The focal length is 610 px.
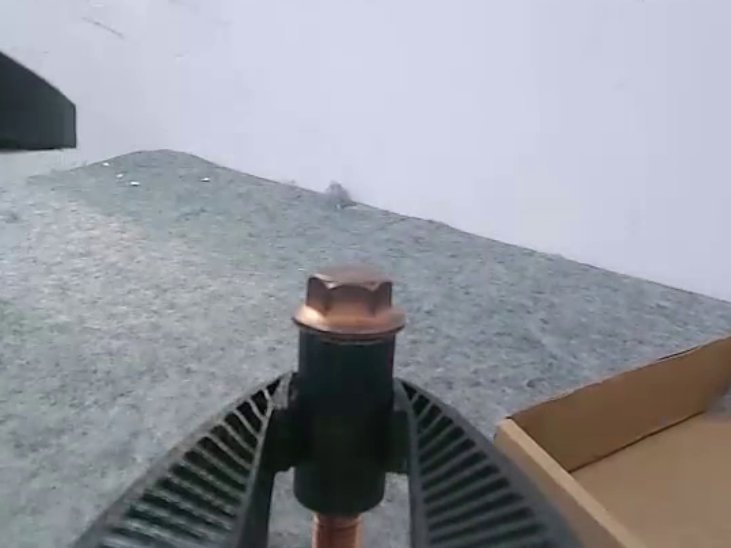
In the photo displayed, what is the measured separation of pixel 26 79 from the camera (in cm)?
12.6

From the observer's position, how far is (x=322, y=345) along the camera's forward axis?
114 millimetres

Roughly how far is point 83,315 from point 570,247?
357 mm

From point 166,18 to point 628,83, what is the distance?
1.701 ft

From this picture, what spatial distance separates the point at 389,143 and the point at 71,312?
1.017ft

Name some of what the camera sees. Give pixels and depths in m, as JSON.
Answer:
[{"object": "sleeve", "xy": [343, 413], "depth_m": 0.116}]

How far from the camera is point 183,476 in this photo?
9.5 centimetres

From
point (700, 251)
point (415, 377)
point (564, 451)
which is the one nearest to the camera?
point (564, 451)

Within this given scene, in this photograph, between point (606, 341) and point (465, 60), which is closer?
point (606, 341)

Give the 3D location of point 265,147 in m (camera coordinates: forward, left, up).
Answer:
(0.670, 0.110, 0.139)

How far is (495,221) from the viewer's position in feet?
1.715

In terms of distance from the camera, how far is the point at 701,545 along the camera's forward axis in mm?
240

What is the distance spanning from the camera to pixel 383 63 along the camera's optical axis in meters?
0.542

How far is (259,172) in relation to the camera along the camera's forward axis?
0.685 m

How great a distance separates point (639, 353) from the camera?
0.367m

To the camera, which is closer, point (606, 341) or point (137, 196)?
point (606, 341)

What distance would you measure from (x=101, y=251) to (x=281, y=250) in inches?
5.46

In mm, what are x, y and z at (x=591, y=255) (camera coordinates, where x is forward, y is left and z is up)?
(479, -178, 14)
